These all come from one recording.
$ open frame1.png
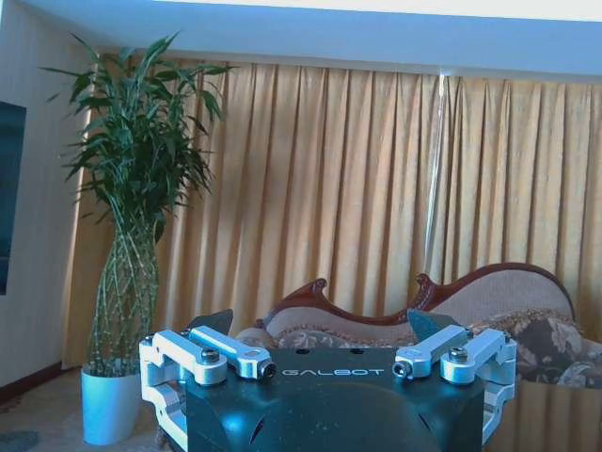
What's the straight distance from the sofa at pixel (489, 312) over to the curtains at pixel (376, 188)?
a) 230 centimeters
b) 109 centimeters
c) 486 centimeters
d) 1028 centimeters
b
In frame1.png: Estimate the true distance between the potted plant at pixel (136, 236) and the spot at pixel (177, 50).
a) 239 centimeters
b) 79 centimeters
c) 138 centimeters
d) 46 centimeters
c
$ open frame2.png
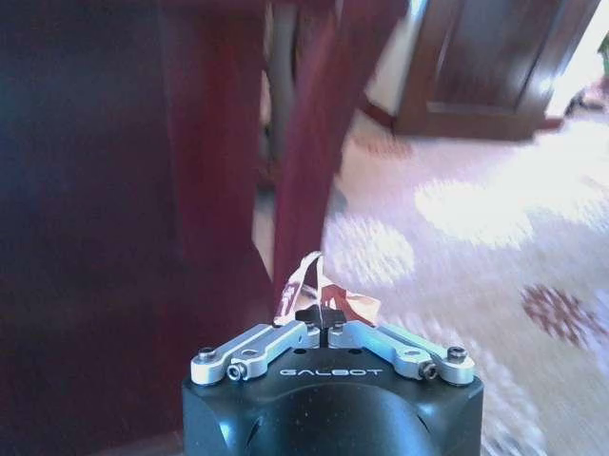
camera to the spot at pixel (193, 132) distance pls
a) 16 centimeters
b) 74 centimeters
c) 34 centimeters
b
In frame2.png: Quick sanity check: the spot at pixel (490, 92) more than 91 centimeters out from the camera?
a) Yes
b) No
a
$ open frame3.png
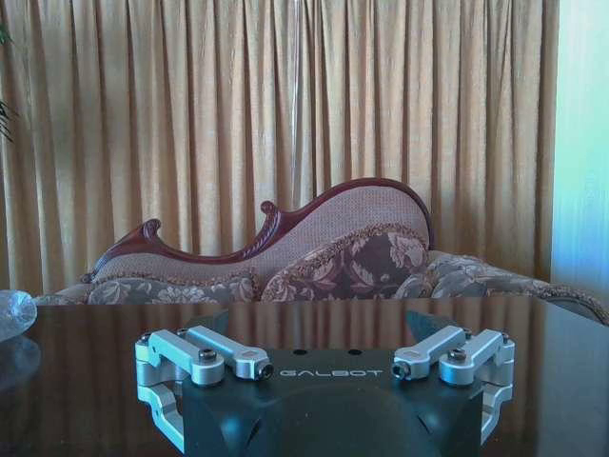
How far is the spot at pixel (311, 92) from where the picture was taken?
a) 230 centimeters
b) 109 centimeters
a
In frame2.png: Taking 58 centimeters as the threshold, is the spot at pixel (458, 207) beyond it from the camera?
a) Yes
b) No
a
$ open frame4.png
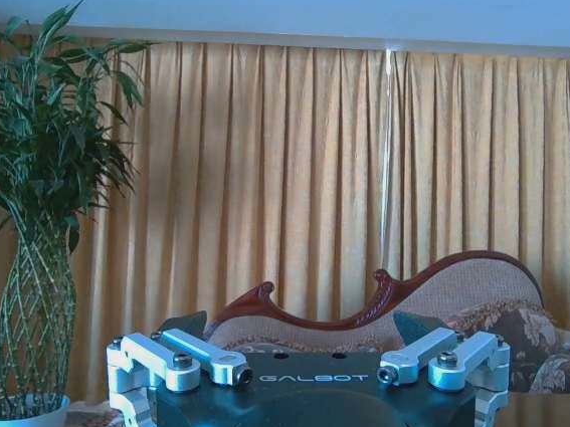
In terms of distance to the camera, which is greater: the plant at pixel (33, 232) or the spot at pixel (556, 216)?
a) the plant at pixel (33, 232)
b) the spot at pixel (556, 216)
b
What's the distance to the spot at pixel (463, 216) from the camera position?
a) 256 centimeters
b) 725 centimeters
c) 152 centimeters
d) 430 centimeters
a
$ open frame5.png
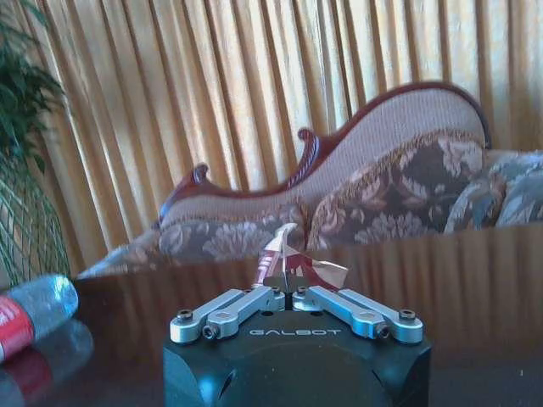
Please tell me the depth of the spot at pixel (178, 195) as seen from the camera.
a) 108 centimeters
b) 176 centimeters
b
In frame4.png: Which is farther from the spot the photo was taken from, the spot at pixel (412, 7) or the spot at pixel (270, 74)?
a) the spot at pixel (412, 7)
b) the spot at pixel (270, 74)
b
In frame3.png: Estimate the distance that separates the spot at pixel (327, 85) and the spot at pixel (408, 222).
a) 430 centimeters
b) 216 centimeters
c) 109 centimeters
c
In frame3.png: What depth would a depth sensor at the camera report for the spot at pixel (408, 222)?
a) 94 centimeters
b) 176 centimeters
b
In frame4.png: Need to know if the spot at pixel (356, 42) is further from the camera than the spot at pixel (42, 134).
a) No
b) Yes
b
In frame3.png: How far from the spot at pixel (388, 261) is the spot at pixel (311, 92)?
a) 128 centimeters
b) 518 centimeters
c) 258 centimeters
a
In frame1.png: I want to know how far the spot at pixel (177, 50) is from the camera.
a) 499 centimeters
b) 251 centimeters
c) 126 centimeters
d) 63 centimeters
b
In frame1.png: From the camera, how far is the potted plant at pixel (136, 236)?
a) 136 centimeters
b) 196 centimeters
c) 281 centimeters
b
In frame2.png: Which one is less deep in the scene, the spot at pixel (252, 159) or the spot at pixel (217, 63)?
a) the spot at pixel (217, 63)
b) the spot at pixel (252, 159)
a
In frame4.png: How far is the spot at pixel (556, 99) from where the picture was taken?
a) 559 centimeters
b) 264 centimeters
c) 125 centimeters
b
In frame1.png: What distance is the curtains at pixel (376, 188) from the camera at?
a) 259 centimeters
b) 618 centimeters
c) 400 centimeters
a
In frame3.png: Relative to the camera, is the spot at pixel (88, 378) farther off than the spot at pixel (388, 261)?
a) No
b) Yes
a
